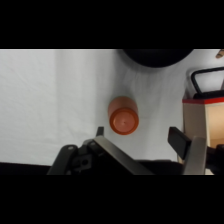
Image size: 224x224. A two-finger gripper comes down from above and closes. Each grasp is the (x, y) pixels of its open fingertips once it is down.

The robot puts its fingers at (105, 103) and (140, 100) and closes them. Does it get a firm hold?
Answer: No

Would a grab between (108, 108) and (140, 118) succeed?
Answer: Yes

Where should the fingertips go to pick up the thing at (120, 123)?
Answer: [[104, 117], [140, 111]]

